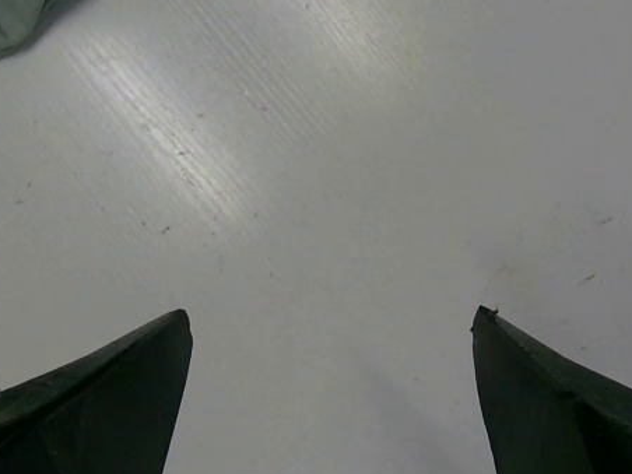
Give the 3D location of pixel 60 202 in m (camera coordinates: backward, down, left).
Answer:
(-0.387, -0.024, 0.174)

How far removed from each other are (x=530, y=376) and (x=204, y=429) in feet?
1.077

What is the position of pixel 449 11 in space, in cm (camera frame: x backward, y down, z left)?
(-32.4, -13.3, -7.9)

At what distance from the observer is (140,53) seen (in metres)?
0.364

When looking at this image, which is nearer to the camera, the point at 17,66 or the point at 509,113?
the point at 509,113

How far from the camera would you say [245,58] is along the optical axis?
351 mm

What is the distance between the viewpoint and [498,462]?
0.397 feet

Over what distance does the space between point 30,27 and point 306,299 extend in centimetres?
25.1

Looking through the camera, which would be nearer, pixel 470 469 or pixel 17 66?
pixel 470 469

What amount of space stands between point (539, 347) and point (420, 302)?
0.774 ft

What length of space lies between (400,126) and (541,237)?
0.109m

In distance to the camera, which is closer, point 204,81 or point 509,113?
point 509,113

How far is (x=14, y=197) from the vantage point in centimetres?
39.3

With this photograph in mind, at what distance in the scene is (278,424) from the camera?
37.3 cm

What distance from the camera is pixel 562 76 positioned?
315mm

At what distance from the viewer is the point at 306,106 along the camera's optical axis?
1.138 ft

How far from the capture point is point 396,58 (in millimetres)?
333

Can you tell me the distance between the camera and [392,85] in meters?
0.335

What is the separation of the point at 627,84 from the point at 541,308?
0.459 feet

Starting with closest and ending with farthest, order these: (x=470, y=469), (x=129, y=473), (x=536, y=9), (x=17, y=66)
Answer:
1. (x=129, y=473)
2. (x=536, y=9)
3. (x=470, y=469)
4. (x=17, y=66)

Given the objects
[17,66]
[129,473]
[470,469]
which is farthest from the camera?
[17,66]

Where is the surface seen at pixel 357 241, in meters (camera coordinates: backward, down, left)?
(-0.349, 0.003, -0.026)

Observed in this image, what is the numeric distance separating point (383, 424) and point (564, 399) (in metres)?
0.292
